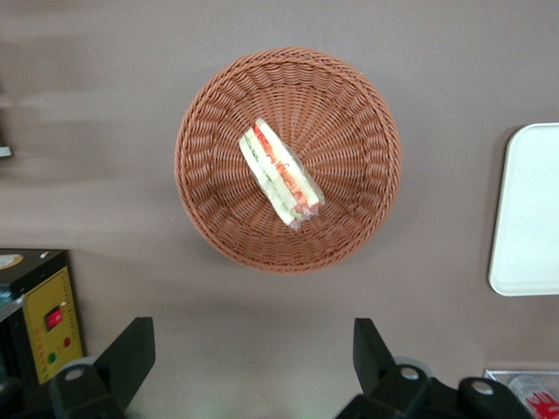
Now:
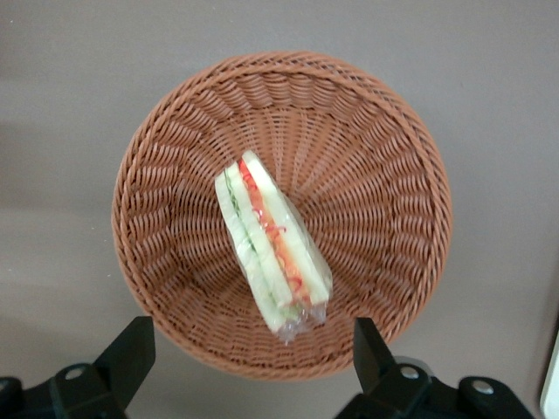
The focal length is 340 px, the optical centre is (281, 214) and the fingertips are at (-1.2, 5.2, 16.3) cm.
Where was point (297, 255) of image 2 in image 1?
[297, 178]
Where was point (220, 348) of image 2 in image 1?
[255, 256]
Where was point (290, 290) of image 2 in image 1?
[295, 199]
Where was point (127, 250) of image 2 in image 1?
[187, 194]
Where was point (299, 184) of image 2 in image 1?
[296, 137]
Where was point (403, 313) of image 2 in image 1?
[375, 218]
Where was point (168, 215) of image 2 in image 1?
[209, 170]
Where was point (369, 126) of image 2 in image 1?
[339, 91]
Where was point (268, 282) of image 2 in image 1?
[281, 197]
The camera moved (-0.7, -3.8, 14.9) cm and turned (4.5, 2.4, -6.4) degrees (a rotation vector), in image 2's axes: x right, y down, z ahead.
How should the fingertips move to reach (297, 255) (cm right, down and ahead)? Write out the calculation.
Match in image 1: (297, 178)
Lens distortion: small
With the camera's turn undone = (297, 178) rotated by (-4.5, -2.4, 6.4) degrees = (285, 206)
Disparity in y = 206 - 255 = -49 px
Pixels from centre = 206 - 214 = -8 px
Depth = (focal length * move down - pixels from centre * move ahead) / disparity = (340 * (-3.8) - (-8) * 14.9) / (-49) = (-1292 - (-119.2)) / (-49) = -1172.8 / (-49) = 23.9 cm
Right of the camera = (x - centre x) * depth / focal length = (297 - 281) * 23.9 / 340 = 1.1 cm
Down from the camera = (y - centre y) * depth / focal length = (255 - 214) * 23.9 / 340 = 2.9 cm
Offset = (right, down, depth) - fingertips = (1.1, 2.9, 23.9) - (-1.2, 5.2, 16.3) = (2.3, -2.3, 7.6) cm
Between the fingers? no
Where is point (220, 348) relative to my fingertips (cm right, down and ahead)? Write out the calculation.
Match in image 1: (255, 256)
Lens distortion: small
With the camera's turn undone = (255, 256) rotated by (-4.5, -2.4, 6.4) degrees = (234, 280)
Disparity in y = 280 - 348 = -68 px
Pixels from centre = 280 - 214 = 66 px
Depth = (focal length * move down - pixels from centre * move ahead) / disparity = (340 * (-3.8) - 66 * 14.9) / (-68) = (-1292 - 983.4) / (-68) = -2275.4 / (-68) = 33.5 cm
Right of the camera: about -6.1 cm
Down from the camera: about 13.3 cm
Offset = (right, down, depth) - fingertips = (-6.1, 13.3, 33.5) - (-1.2, 5.2, 16.3) = (-4.9, 8.1, 17.2) cm
Between the fingers? no
